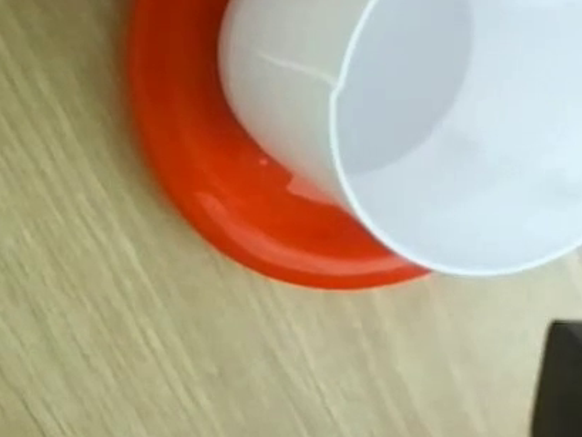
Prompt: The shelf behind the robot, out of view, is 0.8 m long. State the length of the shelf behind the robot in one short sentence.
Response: The shelf behind the robot is 0.8 m long.

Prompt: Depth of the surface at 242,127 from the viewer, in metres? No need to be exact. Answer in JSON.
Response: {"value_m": 0.28}

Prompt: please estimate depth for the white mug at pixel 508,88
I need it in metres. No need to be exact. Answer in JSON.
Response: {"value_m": 0.27}

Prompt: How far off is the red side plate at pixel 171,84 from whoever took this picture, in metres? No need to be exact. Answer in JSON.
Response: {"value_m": 0.27}

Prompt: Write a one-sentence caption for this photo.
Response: A white cup rests on a red-orange plate on a wood-grain surface.

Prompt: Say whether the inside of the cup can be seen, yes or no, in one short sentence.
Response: Yes, the inside of the cup can be seen.

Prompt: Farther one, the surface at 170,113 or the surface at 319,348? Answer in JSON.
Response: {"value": "surface at 319,348"}

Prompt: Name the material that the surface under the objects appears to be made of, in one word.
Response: Wood

